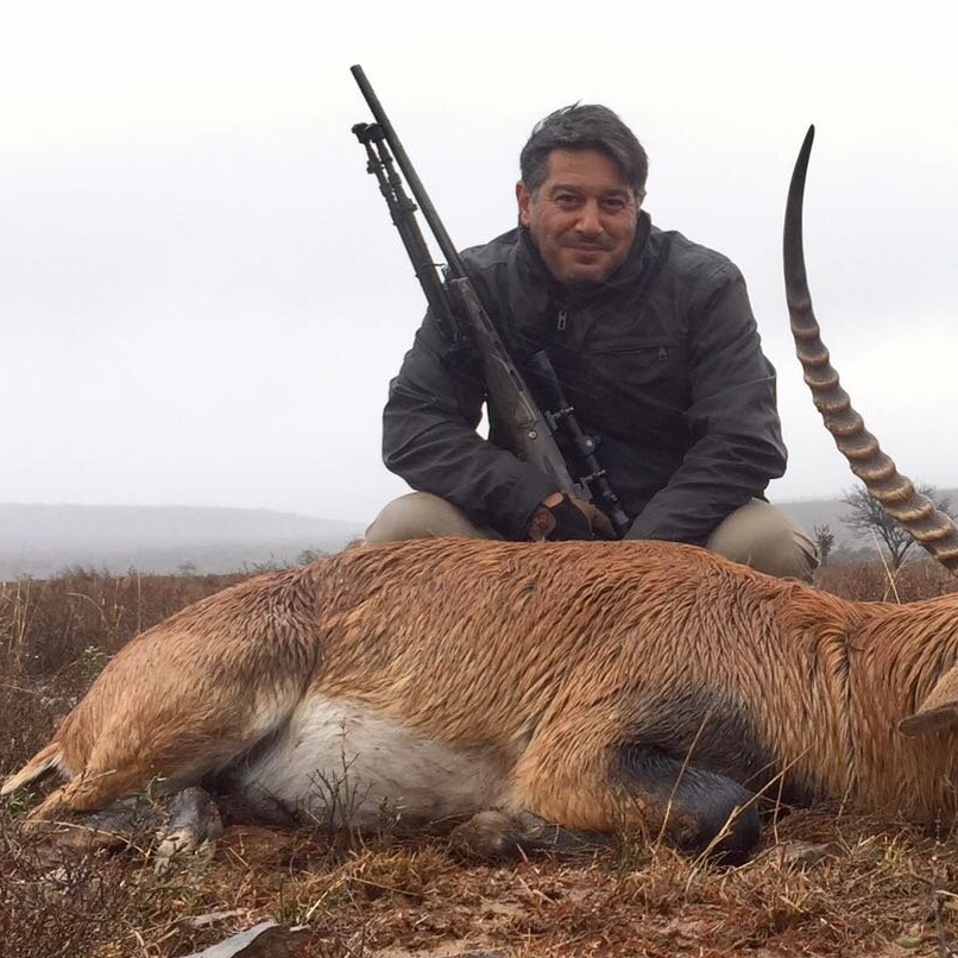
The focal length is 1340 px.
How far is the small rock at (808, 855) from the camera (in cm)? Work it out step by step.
Opposite edges: (778, 851), (829, 856)
Real size ≈ 15.0 cm
Size in the image = √((829 - 778)² + (856 - 851)²) = 51 px
Distance = focal length × real size / size in the image = 1340 × 15.0 / 51 = 394.1 cm
